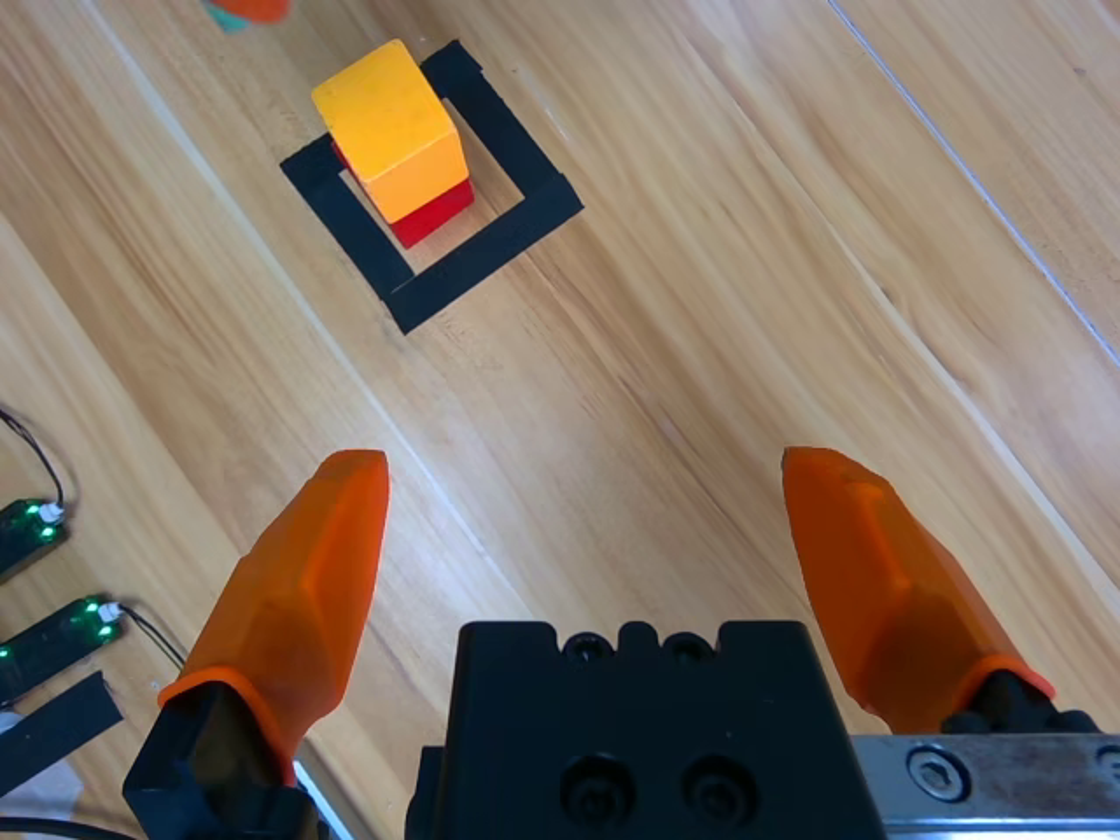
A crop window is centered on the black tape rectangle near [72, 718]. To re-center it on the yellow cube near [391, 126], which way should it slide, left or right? right
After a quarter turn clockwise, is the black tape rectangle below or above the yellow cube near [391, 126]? above
